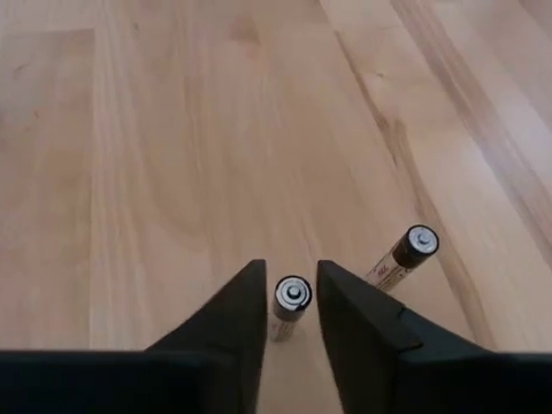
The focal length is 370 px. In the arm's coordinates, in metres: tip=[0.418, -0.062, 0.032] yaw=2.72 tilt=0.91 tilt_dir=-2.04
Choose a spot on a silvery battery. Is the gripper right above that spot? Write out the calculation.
Silvery battery: pixel (291, 301)
Going straight down, the gripper lands at: (298, 276)
Offset right in the picture ≈ -0.003 m
Offset up in the picture ≈ -0.010 m
Picture right, in the arm's axes = (cos(yaw), sin(yaw)) = (cos(2.72), sin(2.72)) = (-0.912, 0.409)
Picture up, in the arm's axes = (-sin(yaw), cos(yaw)) = (-0.409, -0.912)
Move = offset right × picture right + offset up × picture up = -0.003 × (-0.912, 0.409) + (-0.010) × (-0.409, -0.912) = (0.007, 0.008) m
Goal = tip + move = (0.418, -0.062) + (0.007, 0.008) = (0.425, -0.054) m
Length of the move = √(0.007² + 0.008²) = 0.011 m
Lined up (within 0.02 m)? 0.011 < 0.02, so yes
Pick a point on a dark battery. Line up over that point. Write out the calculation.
Dark battery: pixel (406, 255)
Going straight down, the gripper lands at: (298, 276)
Offset right in the picture ≈ 0.033 m
Offset up in the picture ≈ 0.006 m
Picture right, in the arm's axes = (cos(yaw), sin(yaw)) = (cos(2.72), sin(2.72)) = (-0.912, 0.409)
Picture up, in the arm's axes = (-sin(yaw), cos(yaw)) = (-0.409, -0.912)
Move = offset right × picture right + offset up × picture up = 0.033 × (-0.912, 0.409) + 0.006 × (-0.409, -0.912) = (-0.033, 0.008) m
Goal = tip + move = (0.418, -0.062) + (-0.033, 0.008) = (0.385, -0.054) m
Length of the move = √((-0.033)² + 0.008²) = 0.034 m
Lined up to begin with (within 0.02 m)? 0.034 ≥ 0.02, so no
